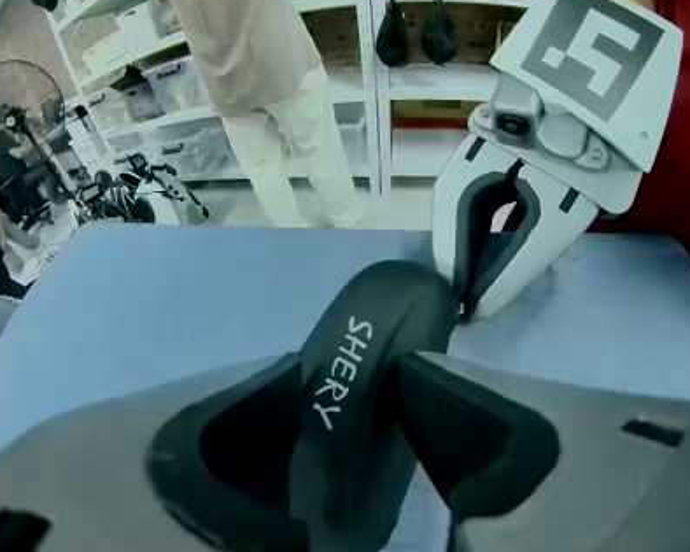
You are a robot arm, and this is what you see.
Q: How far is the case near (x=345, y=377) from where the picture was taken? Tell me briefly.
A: About 3.8 inches from the camera.
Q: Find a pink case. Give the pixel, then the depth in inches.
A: I can't answer that: there isn't a pink case in the photo.
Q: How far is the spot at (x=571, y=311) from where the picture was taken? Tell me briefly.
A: The depth is 6.5 inches.
